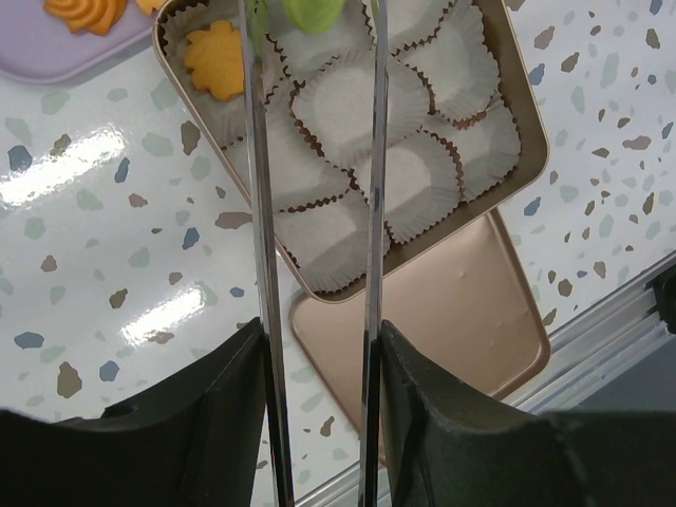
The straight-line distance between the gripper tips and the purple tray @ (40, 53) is 8.8 in.
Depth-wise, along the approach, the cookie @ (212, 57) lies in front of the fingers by 6.4 in.
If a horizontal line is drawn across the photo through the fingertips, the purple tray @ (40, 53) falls above it.
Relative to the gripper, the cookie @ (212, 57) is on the left.
